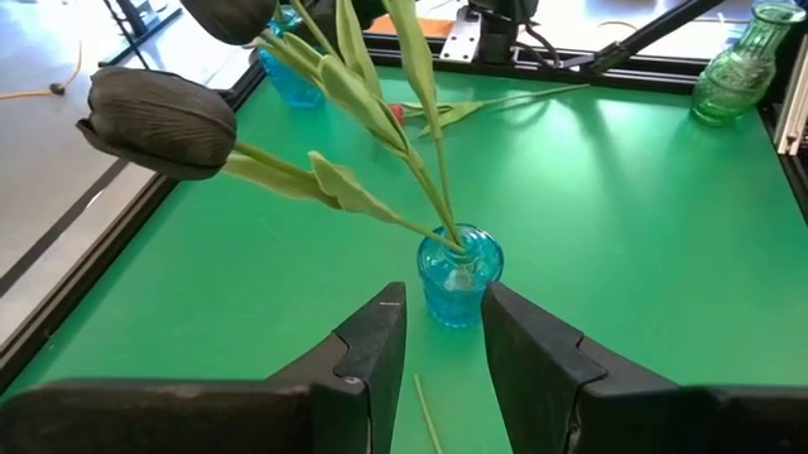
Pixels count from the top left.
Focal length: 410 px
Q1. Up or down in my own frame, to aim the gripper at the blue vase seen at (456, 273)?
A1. Down

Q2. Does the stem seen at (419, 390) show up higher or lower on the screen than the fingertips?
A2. Lower

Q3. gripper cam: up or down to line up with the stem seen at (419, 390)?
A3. Down

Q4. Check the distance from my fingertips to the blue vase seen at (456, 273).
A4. About 22.0 centimetres

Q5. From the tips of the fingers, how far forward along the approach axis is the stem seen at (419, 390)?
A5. About 18.7 centimetres

